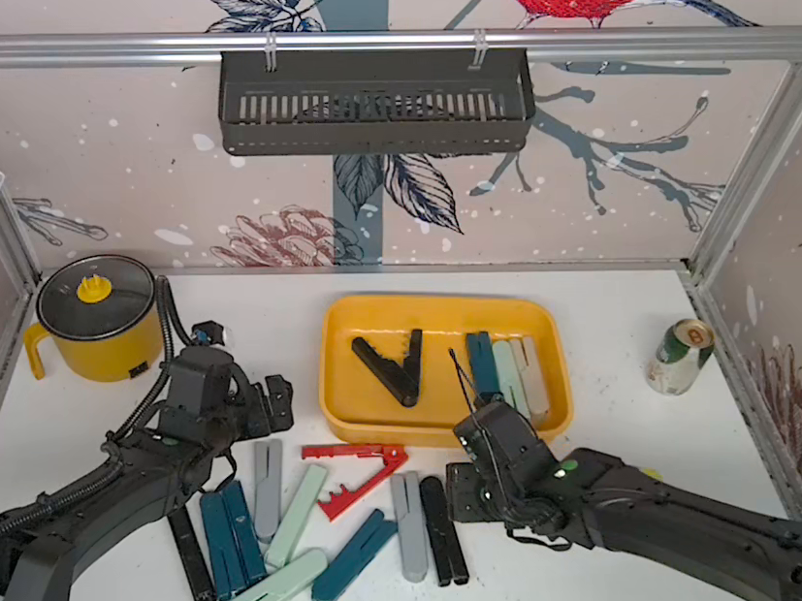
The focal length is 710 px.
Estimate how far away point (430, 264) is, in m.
1.272
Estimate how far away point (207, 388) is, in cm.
71.3
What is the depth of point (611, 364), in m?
1.100
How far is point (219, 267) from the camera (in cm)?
127.2
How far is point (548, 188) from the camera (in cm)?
116.4
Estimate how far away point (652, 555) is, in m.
0.569
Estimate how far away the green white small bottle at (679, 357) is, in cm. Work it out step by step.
Edges: (660, 394), (698, 320)
Physical size ≈ 12.2 cm
Apparent size = √((698 - 660)² + (394 - 320)²) = 83 px
Distance = focal length × physical size / apparent size = 710 × 12.2 / 83 = 104.4 cm
